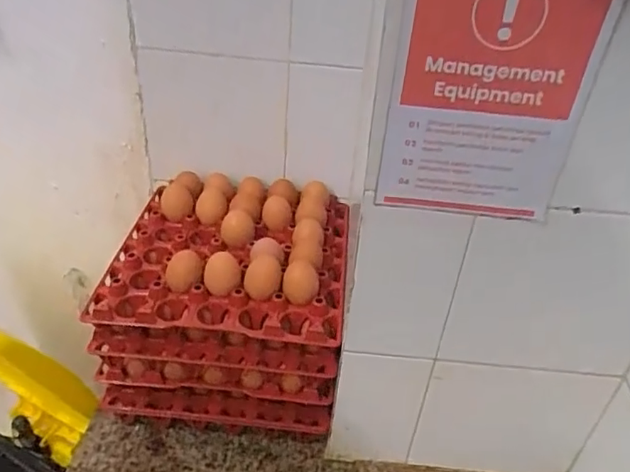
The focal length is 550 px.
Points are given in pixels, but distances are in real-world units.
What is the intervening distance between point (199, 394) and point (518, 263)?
41.8 centimetres

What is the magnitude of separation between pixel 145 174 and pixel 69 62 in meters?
0.18

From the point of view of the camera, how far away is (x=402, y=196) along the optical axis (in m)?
0.47

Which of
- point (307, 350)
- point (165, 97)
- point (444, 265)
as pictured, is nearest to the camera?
point (444, 265)

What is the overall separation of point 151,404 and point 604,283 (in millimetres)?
537

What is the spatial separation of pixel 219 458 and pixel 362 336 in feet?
0.89

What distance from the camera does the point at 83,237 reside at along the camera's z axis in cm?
92.1

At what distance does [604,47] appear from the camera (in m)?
0.38

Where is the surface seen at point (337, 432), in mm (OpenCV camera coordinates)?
(27, 237, 666)

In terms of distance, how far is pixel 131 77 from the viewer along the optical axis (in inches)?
29.42

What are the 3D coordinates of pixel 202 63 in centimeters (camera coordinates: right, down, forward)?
(-15.6, -23.8, 75.5)

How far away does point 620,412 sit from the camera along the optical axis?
617mm

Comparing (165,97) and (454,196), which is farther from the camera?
(165,97)

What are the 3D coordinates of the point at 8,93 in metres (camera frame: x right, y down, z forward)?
(-0.436, -0.204, 0.785)

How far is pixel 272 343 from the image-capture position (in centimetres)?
63.9

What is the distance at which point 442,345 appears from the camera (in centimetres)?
56.8

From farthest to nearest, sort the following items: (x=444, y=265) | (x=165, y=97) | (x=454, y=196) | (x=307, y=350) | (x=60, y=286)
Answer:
1. (x=60, y=286)
2. (x=165, y=97)
3. (x=307, y=350)
4. (x=444, y=265)
5. (x=454, y=196)

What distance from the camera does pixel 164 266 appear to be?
26.43 inches

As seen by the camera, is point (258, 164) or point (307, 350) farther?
point (258, 164)

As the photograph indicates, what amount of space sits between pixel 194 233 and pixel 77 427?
0.42 m

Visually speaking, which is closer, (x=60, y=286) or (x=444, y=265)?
(x=444, y=265)

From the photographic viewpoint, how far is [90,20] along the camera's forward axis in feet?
2.35

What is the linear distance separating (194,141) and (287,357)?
0.42 metres
